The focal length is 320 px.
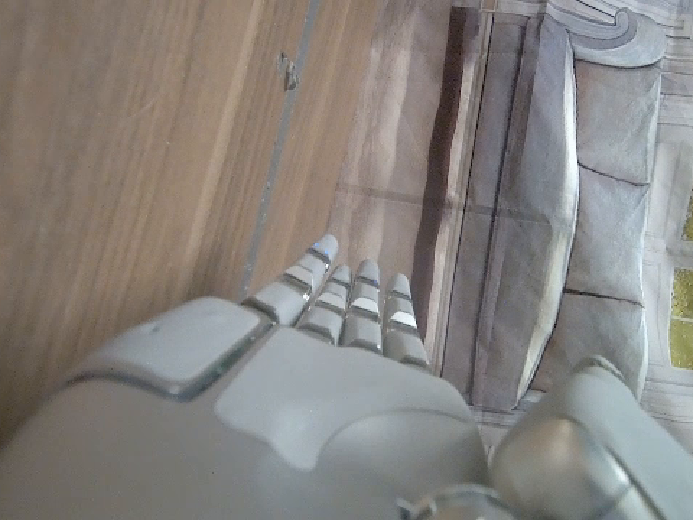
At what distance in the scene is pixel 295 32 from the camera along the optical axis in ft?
0.86

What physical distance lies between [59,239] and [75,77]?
0.157 feet

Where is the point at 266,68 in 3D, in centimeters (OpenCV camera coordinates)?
(-5.2, -11.9, 23.1)

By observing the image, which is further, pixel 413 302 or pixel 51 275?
pixel 413 302

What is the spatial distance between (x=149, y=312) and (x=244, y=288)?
105 millimetres

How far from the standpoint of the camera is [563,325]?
1.520 ft

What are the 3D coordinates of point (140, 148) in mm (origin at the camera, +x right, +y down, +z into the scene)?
(-82, -42, 144)

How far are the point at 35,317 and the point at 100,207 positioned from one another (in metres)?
0.04

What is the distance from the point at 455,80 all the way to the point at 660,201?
15.48 inches

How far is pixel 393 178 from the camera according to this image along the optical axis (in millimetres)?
529

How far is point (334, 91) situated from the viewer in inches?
15.87

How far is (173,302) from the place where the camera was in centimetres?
18.9

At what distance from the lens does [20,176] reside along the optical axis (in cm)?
10.6

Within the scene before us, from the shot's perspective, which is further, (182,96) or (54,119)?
(182,96)

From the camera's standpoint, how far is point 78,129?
11.9 cm

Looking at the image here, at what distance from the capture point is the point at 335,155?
482 mm

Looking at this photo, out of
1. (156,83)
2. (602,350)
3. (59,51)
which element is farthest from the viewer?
(602,350)

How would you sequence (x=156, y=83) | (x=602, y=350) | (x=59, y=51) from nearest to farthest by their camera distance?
1. (x=59, y=51)
2. (x=156, y=83)
3. (x=602, y=350)

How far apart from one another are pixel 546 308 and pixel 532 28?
41.1cm

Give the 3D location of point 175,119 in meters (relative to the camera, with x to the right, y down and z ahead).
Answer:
(-0.076, -0.059, 0.160)

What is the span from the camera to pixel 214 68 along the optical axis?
17.8 centimetres

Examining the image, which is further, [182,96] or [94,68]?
[182,96]

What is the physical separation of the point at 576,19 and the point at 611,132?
0.18 metres
